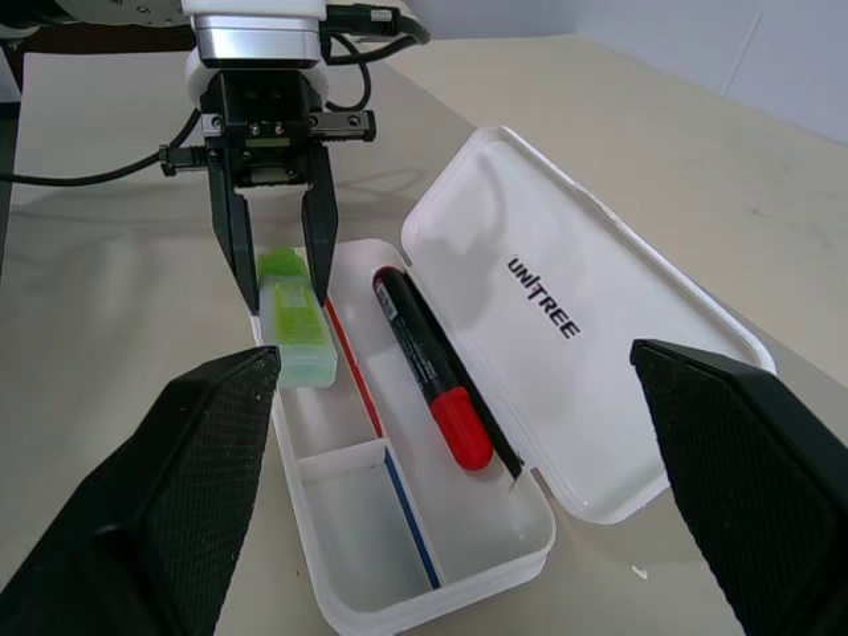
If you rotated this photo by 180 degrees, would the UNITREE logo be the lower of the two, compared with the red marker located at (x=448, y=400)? yes
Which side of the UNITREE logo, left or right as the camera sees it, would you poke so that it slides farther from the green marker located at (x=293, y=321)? left
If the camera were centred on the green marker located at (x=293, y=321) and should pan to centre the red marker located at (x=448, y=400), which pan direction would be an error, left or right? left
